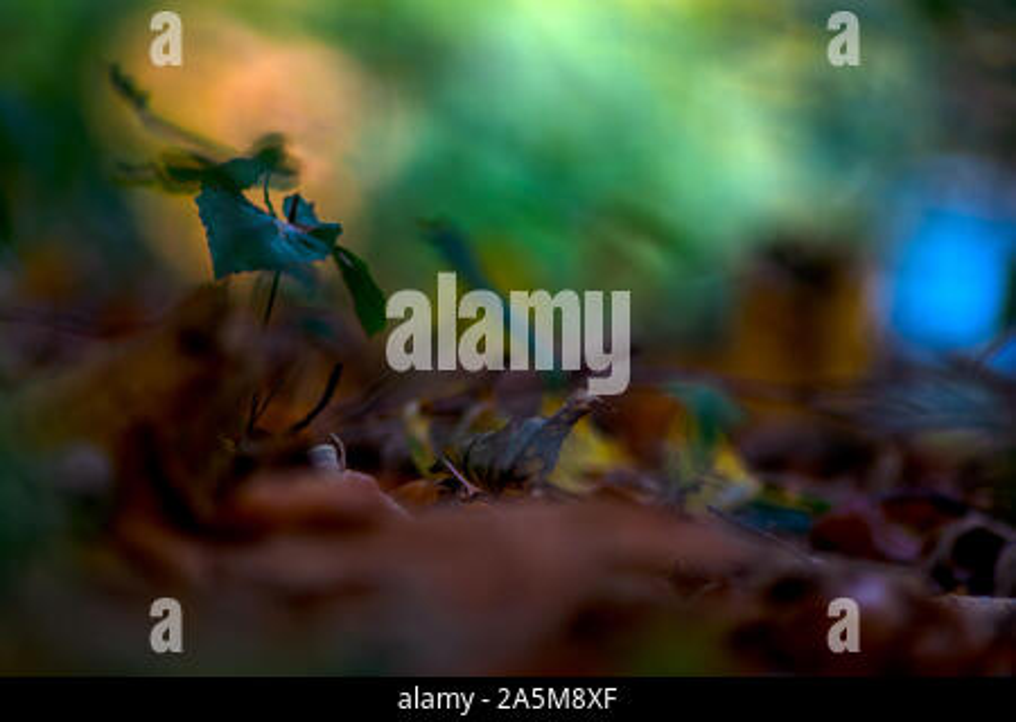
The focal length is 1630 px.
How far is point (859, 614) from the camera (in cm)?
44.4
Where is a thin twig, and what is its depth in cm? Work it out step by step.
Location: (764, 535)
Opposite edges: (707, 506), (820, 562)
Apparent size = √((820 − 707)² + (562 − 506)²) = 126 px
Actual size ≈ 3.9 cm
Distance = focal length × actual size ÷ apparent size = 1630 × 3.9 ÷ 126 = 50.5 cm
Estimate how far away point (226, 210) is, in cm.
49.6
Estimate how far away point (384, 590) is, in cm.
40.4
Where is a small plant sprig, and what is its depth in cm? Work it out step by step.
Location: (242, 217)
Opposite edges: (109, 75), (384, 317)
Apparent size = √((384 − 109)² + (317 − 75)²) = 366 px
Actual size ≈ 11.3 cm
Distance = focal length × actual size ÷ apparent size = 1630 × 11.3 ÷ 366 = 50.3 cm
